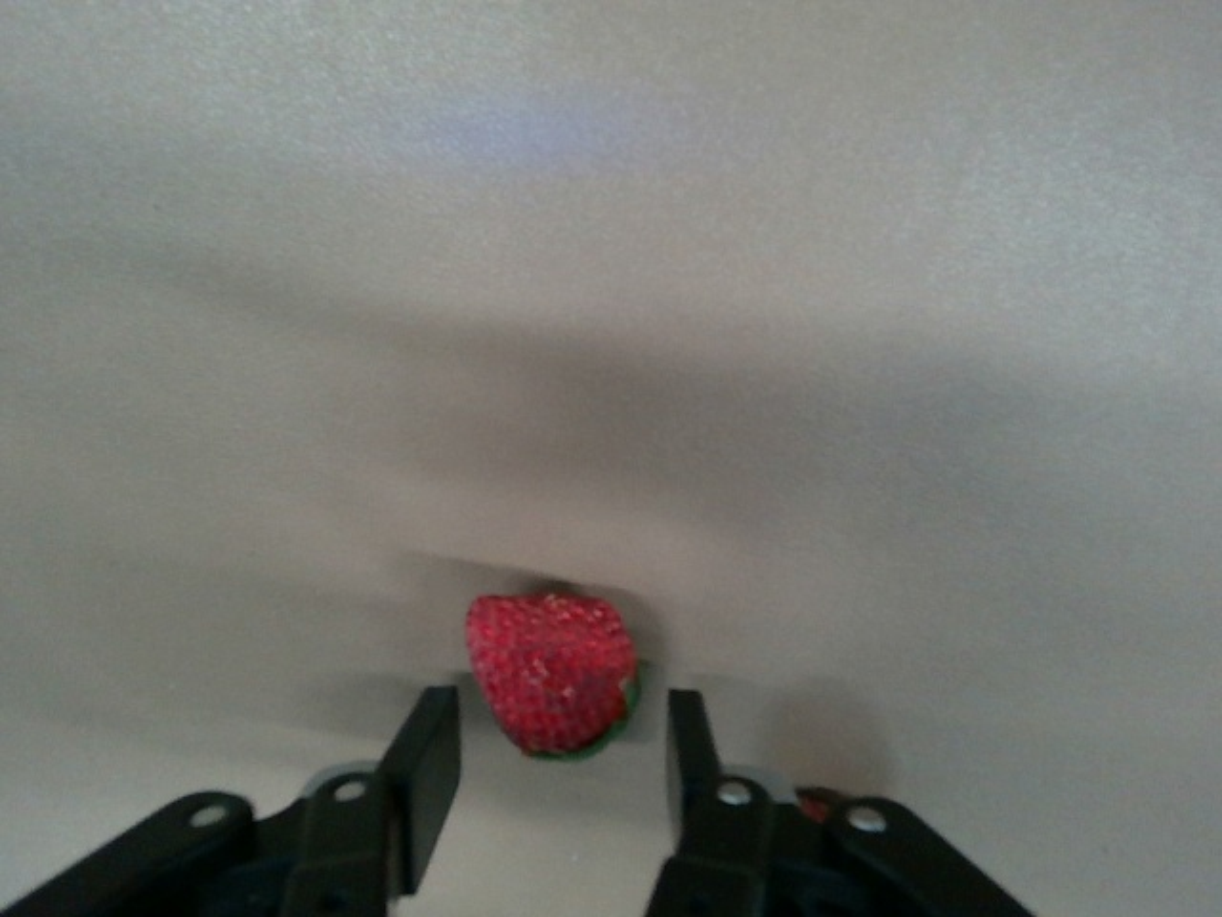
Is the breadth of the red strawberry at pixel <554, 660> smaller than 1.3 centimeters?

No

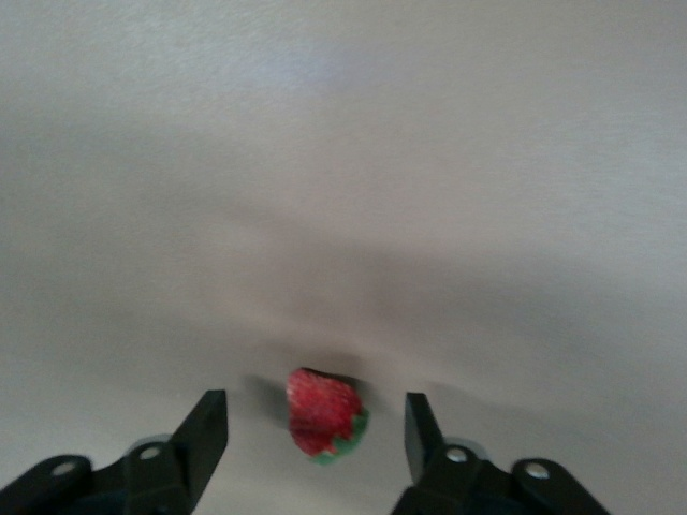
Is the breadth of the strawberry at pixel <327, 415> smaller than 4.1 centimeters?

Yes

